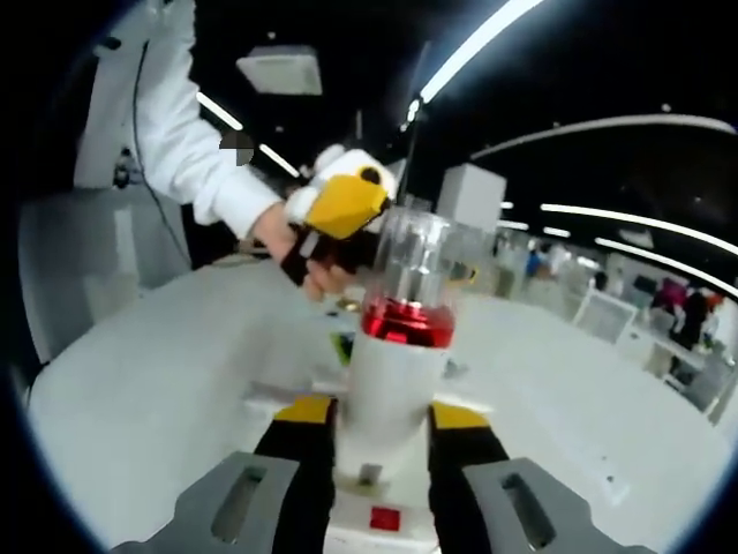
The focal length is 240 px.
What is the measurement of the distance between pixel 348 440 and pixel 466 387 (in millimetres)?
204

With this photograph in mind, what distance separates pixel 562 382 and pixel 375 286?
0.386m

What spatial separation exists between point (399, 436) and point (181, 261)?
552mm

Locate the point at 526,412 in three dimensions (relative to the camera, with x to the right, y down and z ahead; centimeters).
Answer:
(16.7, 14.4, 22.3)

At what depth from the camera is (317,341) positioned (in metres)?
0.302

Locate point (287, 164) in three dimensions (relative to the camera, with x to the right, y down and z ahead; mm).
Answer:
(-1825, -2367, 3966)

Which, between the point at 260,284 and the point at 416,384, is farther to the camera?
the point at 260,284

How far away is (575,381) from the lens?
0.302m

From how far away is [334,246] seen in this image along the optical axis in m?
0.203

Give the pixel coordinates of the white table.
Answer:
(151, 392)

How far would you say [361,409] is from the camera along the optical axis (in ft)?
0.311

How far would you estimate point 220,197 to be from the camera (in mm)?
220

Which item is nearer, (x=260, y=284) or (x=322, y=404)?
(x=322, y=404)

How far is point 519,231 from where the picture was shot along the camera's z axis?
4.556 m

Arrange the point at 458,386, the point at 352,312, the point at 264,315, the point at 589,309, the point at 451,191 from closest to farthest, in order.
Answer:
the point at 458,386
the point at 264,315
the point at 352,312
the point at 589,309
the point at 451,191

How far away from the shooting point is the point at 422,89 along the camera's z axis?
2019mm

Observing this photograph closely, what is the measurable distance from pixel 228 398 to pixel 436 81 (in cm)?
281.8

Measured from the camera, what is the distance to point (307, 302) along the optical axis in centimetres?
41.7
